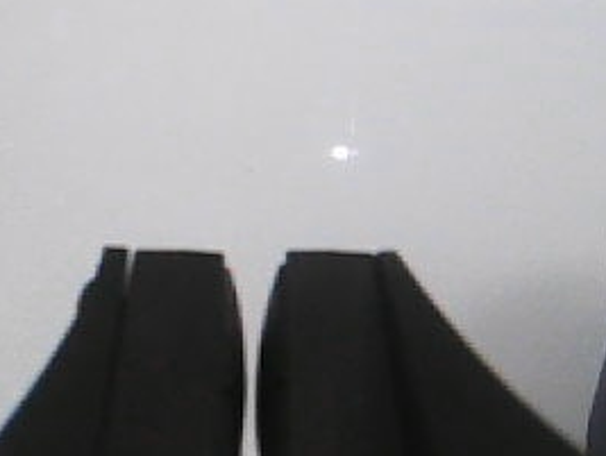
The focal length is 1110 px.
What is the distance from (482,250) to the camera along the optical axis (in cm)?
50.1

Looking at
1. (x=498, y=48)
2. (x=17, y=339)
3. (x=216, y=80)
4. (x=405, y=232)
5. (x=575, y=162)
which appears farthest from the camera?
(x=498, y=48)

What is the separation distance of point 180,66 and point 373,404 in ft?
1.731

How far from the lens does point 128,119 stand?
56.6 cm

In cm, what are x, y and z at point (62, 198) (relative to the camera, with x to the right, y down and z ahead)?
(-11.2, -1.3, 51.6)

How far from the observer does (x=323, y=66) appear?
2.022ft

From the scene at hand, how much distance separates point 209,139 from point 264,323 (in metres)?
0.449

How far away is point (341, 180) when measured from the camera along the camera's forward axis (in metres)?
0.538

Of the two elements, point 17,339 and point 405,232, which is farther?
point 405,232

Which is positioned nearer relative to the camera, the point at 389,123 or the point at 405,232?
the point at 405,232

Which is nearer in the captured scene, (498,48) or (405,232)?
(405,232)

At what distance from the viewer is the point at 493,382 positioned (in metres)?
0.096

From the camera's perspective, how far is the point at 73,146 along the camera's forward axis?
1.794ft

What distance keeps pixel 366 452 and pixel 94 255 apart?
1.340 feet

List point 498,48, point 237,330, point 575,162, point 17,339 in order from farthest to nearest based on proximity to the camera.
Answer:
1. point 498,48
2. point 575,162
3. point 17,339
4. point 237,330

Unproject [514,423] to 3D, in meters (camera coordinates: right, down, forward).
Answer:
(0.016, 0.015, 0.090)

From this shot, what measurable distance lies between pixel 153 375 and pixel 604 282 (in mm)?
418

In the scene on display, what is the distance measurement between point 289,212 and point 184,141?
75 mm

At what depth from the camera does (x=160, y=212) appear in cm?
51.1

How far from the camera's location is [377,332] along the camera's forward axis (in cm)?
10.5

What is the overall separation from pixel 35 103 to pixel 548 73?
0.925 ft

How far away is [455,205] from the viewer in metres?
0.527

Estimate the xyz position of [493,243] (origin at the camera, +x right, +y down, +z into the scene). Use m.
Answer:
(0.085, 0.006, 0.506)
